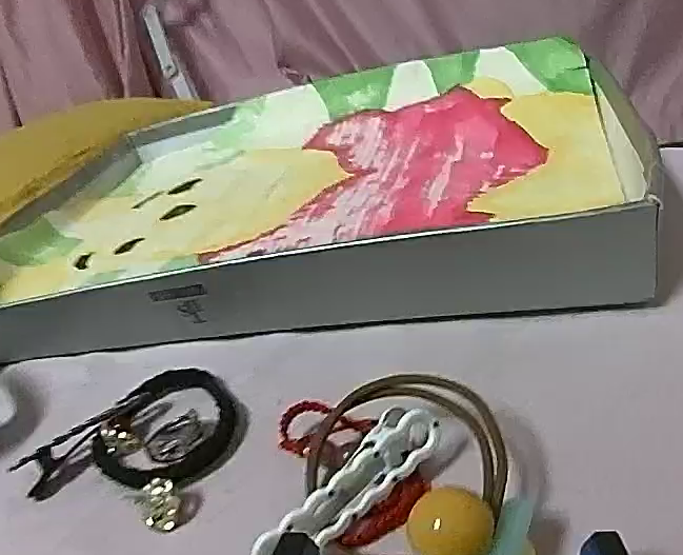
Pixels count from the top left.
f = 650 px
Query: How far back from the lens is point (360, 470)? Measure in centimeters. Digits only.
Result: 15.1
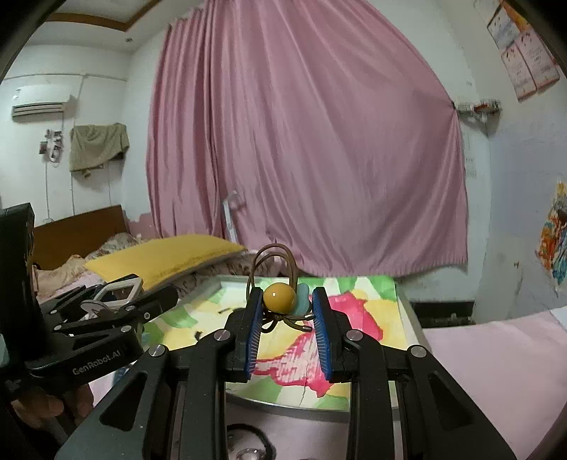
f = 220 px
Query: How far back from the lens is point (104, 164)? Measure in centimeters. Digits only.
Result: 177.1
